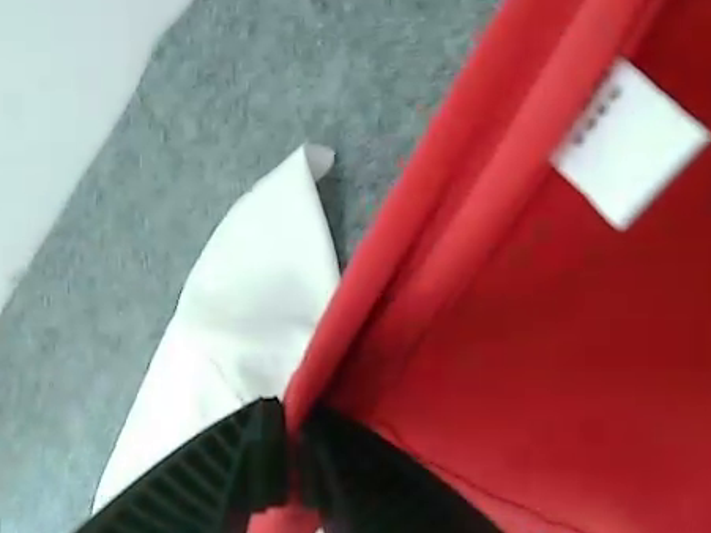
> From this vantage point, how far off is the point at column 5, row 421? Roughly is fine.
44 cm.
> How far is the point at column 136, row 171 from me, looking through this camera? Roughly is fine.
39 cm.
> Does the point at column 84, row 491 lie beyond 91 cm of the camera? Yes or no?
No.
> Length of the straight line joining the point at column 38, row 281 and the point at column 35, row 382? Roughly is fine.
6 cm.
